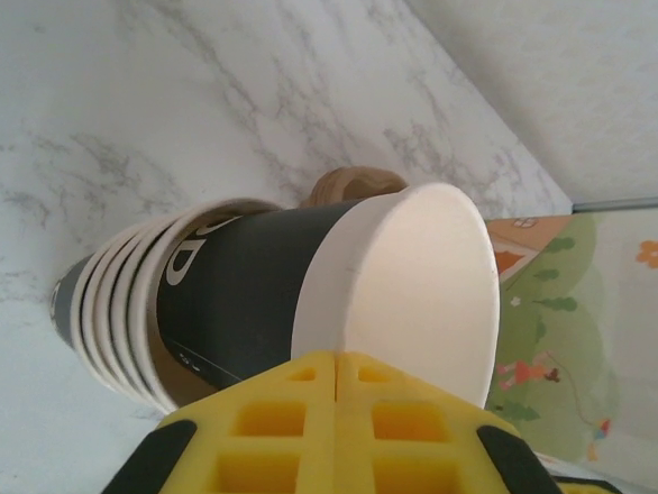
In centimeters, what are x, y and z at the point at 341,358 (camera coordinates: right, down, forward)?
(0.3, 2.2, 8.8)

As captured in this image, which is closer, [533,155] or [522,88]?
[522,88]

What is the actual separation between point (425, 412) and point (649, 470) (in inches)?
12.19

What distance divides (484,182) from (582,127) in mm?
204

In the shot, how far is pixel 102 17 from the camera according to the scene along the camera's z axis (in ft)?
0.969

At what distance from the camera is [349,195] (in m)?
0.370

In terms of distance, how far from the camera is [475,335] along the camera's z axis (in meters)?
0.152

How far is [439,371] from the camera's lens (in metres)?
0.155

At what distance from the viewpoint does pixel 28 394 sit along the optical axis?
265 millimetres

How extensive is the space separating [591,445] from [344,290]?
12.37 inches

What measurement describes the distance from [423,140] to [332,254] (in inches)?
18.53

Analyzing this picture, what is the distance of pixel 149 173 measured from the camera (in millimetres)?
315

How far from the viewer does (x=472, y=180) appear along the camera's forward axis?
2.010 feet

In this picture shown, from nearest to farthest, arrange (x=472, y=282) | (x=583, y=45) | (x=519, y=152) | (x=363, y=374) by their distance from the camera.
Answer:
(x=363, y=374), (x=472, y=282), (x=583, y=45), (x=519, y=152)

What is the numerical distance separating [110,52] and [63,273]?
153 millimetres

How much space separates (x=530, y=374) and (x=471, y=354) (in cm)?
24.9

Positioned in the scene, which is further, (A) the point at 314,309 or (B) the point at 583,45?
(B) the point at 583,45

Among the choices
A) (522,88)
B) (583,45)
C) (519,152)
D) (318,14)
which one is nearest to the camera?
(318,14)

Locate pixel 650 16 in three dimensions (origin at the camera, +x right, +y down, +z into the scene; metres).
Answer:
(0.356, -0.255, 0.474)

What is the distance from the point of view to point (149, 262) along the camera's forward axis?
17.0 centimetres

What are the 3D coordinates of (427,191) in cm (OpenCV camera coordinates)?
(2.5, -1.4, 11.1)

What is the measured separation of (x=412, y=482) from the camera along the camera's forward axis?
61 millimetres

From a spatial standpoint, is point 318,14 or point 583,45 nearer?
point 318,14
